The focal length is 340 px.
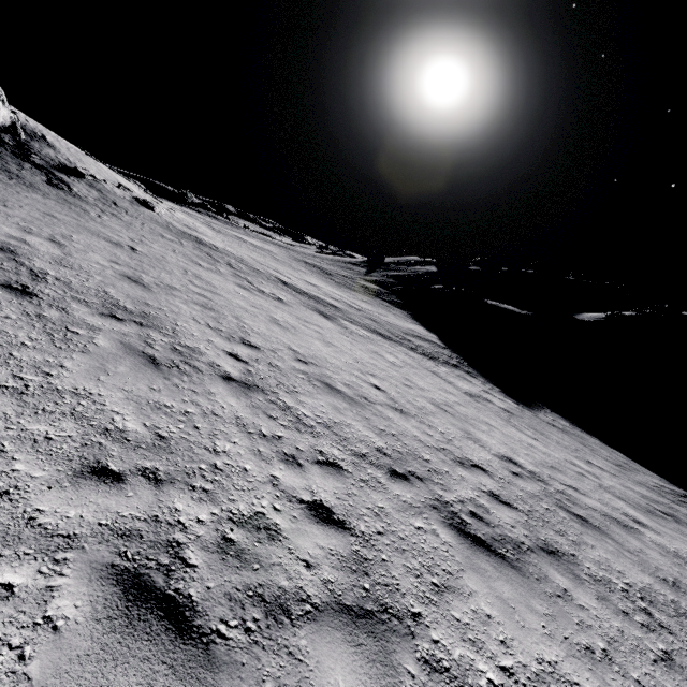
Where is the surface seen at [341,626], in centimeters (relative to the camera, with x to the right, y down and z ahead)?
(-1, 239, 291)

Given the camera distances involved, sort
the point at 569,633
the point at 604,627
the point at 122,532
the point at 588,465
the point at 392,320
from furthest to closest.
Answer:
the point at 392,320
the point at 588,465
the point at 604,627
the point at 569,633
the point at 122,532

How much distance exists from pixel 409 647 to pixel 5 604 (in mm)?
2983

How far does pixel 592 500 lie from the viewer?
8.80 m

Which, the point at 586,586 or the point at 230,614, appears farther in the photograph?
the point at 586,586

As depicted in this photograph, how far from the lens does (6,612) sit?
2.06m

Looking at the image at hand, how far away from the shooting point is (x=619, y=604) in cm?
507

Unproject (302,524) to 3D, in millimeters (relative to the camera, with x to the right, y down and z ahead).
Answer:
(-453, 1984, 3768)

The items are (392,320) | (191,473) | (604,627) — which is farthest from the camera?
(392,320)

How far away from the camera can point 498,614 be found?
384 centimetres

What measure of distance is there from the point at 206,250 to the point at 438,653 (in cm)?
2005

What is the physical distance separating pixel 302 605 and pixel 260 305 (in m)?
10.7

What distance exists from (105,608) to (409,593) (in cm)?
272

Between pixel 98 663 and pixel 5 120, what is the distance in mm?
26725

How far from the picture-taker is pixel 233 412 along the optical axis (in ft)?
17.1

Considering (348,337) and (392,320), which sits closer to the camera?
(348,337)

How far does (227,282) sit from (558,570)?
13.0m

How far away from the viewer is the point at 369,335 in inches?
688

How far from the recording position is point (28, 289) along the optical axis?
5918mm

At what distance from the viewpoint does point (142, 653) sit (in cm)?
217

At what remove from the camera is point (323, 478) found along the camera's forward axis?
4.72m

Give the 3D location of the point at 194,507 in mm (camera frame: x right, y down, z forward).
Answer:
(-1450, 1596, 3350)

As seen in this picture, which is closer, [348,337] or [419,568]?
[419,568]
